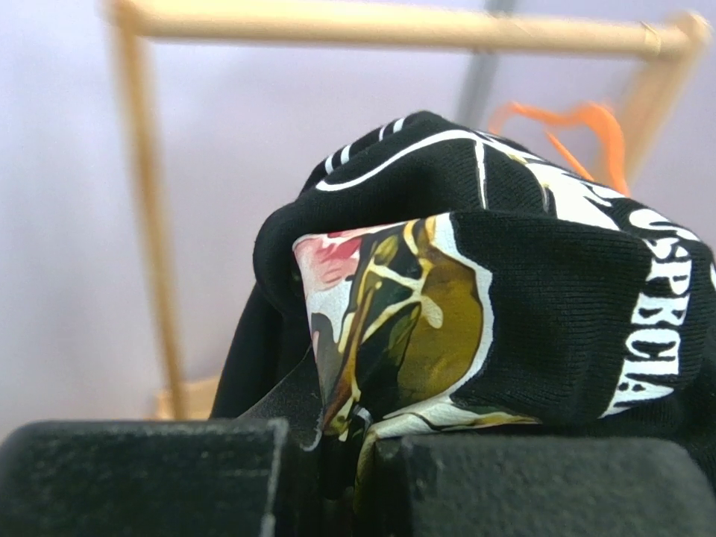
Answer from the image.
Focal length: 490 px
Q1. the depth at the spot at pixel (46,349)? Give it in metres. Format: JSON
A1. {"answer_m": 0.528}

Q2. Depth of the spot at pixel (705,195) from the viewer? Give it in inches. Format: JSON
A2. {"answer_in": 24.2}

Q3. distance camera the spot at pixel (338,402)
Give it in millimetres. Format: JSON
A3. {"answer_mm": 80}

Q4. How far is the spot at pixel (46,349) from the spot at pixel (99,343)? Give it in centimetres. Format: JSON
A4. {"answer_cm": 5.8}

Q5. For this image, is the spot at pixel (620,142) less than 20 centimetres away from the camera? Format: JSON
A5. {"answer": false}

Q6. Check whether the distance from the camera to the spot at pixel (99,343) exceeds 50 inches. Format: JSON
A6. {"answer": false}

